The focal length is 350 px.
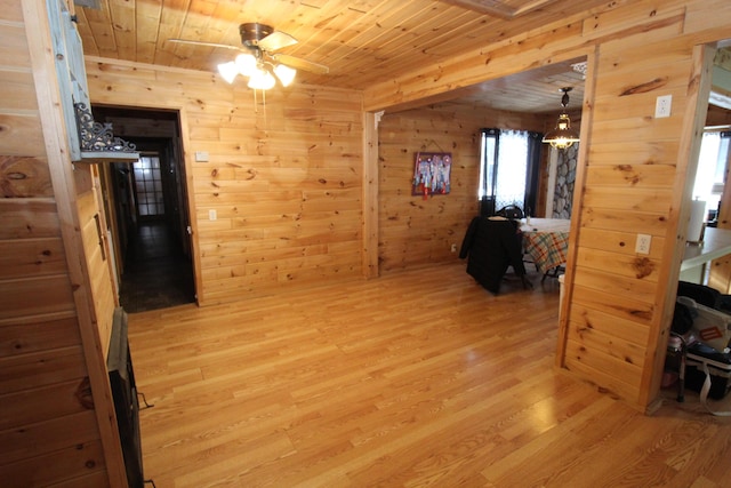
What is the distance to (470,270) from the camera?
15.3 feet

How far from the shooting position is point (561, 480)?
1.71 meters

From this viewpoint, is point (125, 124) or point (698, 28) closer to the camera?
point (698, 28)

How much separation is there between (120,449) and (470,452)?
5.37ft

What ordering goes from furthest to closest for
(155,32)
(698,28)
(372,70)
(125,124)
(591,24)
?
(125,124) → (372,70) → (155,32) → (591,24) → (698,28)

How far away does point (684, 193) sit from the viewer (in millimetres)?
1912

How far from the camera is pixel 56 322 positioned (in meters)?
1.24

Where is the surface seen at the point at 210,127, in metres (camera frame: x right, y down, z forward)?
(-1.63, -1.23, 3.72)

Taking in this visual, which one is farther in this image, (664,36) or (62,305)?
(664,36)

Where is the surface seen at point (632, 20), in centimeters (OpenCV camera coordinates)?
(151, -127, 201)

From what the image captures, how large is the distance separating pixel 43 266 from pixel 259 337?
2.17 metres

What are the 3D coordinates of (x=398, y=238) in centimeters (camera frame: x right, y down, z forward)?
(49, -9, 529)

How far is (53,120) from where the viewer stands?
114cm

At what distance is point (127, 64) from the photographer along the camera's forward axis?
3.27m

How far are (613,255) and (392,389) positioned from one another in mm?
1679

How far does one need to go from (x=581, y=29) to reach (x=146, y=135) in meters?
6.57

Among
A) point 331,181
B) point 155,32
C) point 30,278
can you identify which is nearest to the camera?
point 30,278

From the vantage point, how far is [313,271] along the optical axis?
456cm

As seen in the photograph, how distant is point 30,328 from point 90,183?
0.91 meters

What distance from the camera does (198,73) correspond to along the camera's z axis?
141 inches

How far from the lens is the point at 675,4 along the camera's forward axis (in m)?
1.85

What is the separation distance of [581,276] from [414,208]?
315 centimetres

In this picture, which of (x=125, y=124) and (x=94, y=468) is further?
(x=125, y=124)
